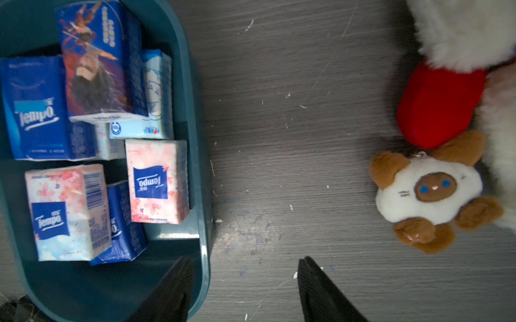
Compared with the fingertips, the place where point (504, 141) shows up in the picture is higher.
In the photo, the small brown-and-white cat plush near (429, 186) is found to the right of the gripper.
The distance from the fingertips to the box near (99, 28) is 17.7 centimetres.
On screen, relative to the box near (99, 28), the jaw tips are lower.
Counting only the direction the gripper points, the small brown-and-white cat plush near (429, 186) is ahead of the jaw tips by 6.3 centimetres.
